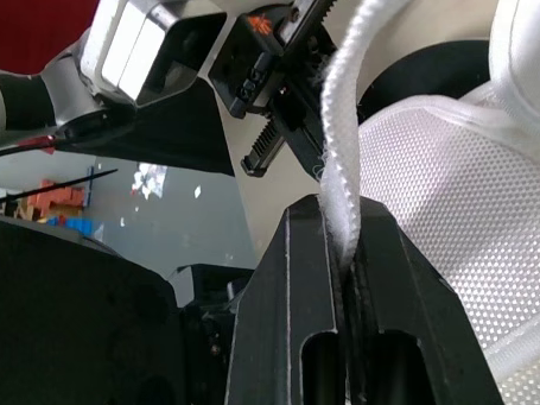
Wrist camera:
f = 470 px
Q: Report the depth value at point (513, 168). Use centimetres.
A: 14.4cm.
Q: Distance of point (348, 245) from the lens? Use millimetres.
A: 72mm.
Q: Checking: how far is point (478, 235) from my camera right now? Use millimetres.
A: 148mm.
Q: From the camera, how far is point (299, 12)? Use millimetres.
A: 209mm.
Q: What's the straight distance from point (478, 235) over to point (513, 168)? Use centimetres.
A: 2.4cm.
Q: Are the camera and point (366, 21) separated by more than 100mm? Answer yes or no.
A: No.
